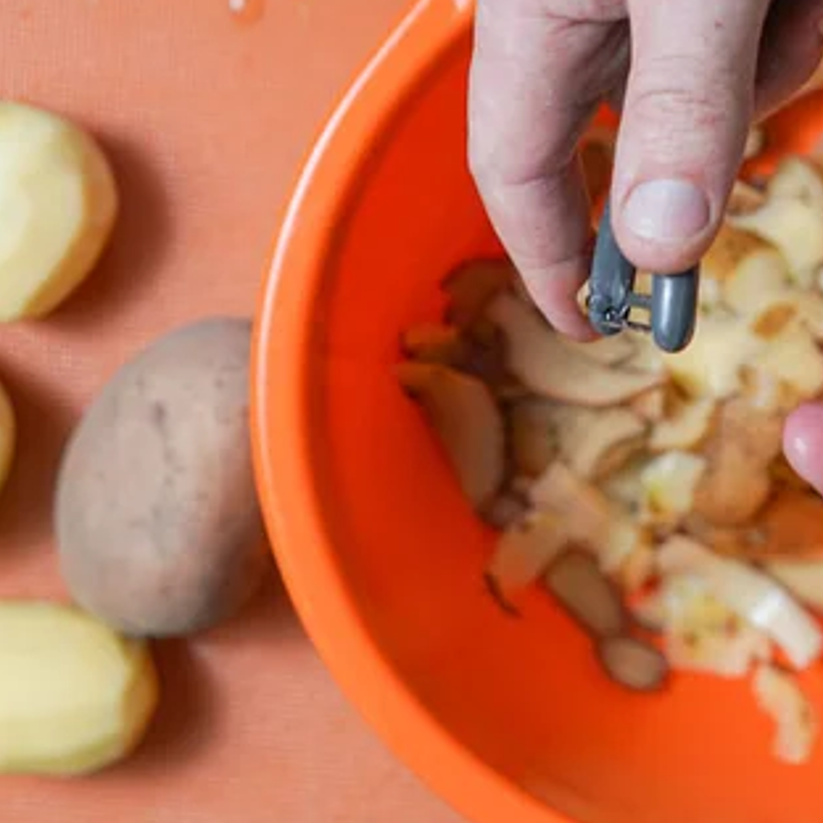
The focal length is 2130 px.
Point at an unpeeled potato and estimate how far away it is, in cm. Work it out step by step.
Location: (164, 489)
Opposite edges: (141, 634), (193, 323)
Span in pixels = sqrt((193 - 141)^2 + (634 - 323)^2) = 315 px
Real span ≈ 9.1 cm
Distance from the camera = focal length * real span / span in pixels = 2130 * 9.1 / 315 = 61.5 cm
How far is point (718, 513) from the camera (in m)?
0.663
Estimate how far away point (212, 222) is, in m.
0.673
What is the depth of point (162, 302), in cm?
67.2
